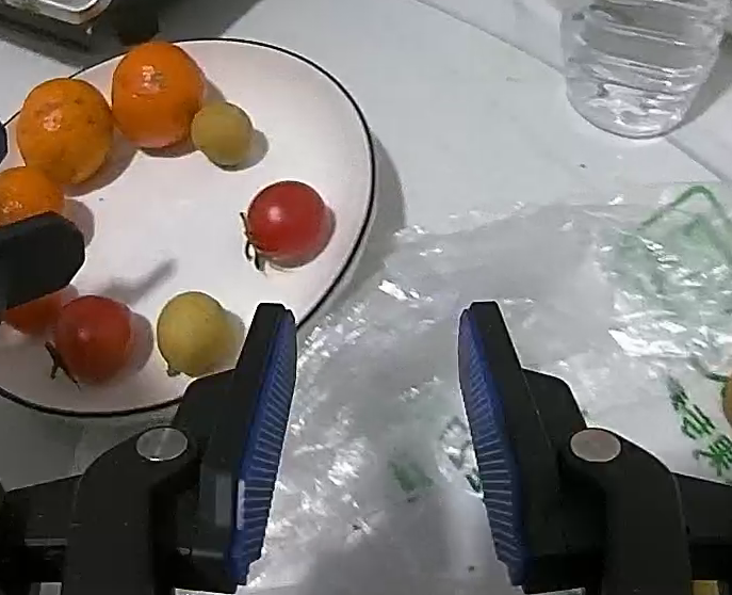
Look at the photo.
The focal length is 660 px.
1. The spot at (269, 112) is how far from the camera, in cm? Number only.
26.3
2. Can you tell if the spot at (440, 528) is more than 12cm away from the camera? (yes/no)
Yes
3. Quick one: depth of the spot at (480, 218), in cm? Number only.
24.1
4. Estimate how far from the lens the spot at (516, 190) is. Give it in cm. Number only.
24.7
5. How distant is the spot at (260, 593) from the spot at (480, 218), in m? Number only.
0.152
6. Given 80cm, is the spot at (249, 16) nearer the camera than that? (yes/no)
Yes
